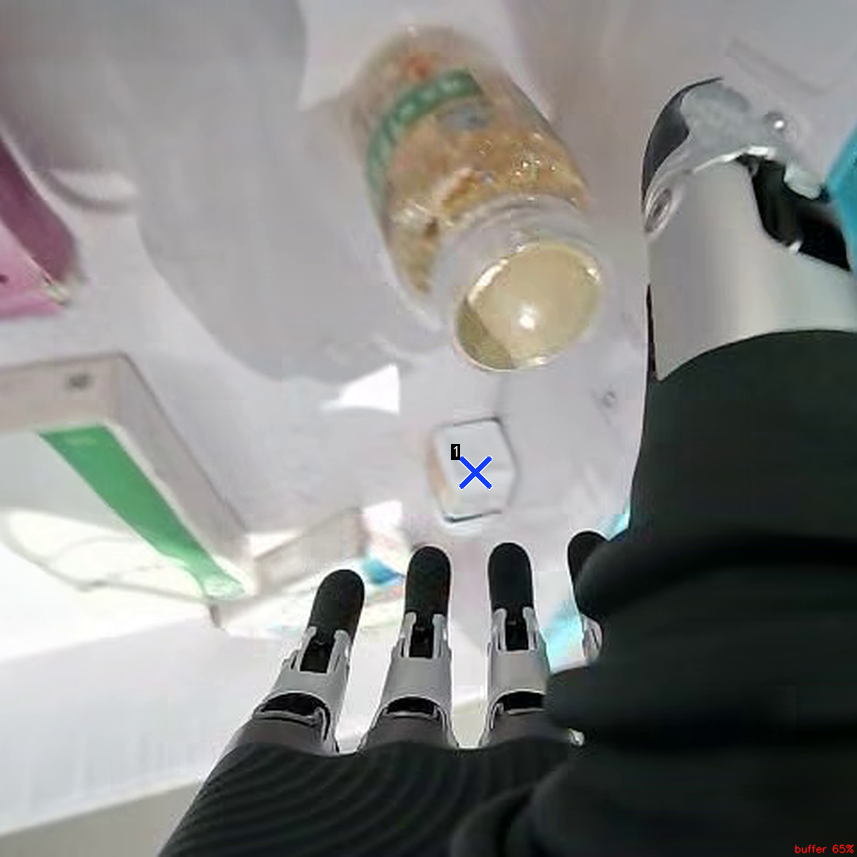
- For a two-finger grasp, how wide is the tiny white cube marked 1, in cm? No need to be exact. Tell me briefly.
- Roughly 5 cm.
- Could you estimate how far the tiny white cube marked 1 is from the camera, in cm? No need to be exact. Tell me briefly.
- Its depth is about 33 cm.
